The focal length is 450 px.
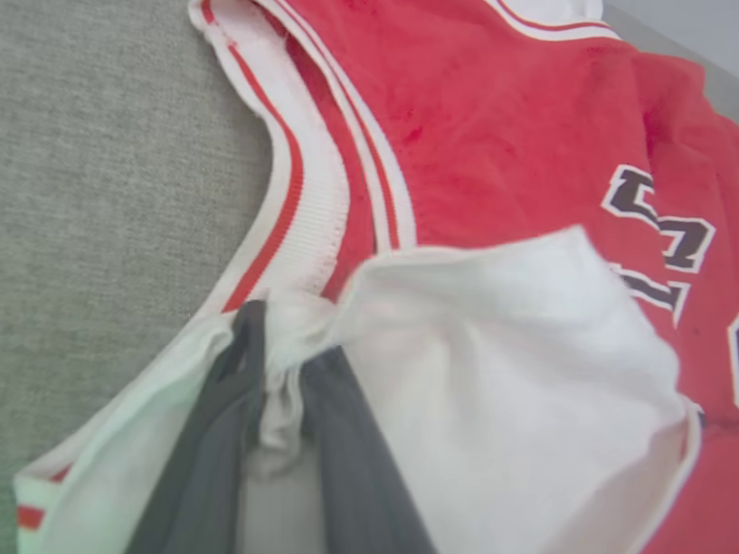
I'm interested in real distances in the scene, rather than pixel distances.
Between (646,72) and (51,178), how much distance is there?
23.2 centimetres

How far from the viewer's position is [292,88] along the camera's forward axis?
0.412ft

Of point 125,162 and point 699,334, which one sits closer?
point 125,162

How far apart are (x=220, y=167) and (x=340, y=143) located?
34 mm

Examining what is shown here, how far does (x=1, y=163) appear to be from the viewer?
8.8 cm

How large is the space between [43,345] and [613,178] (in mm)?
182

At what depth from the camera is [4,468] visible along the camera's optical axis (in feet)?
0.23

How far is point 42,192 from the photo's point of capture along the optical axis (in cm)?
9.0

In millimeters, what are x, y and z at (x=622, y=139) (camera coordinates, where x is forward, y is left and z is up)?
(177, -93, 51)

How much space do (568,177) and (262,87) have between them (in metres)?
0.11

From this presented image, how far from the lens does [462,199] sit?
0.450 ft

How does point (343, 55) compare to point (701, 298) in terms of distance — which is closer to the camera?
point (343, 55)

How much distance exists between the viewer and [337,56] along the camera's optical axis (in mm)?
134

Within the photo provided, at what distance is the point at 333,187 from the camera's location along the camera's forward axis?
11.6cm

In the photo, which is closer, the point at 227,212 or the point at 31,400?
the point at 31,400

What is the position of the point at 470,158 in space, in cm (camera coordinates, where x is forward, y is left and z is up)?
(14.6, -3.1, 3.7)

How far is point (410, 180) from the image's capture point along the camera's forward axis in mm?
133

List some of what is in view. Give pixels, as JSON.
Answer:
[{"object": "bunched white sleeve", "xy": [496, 348]}]
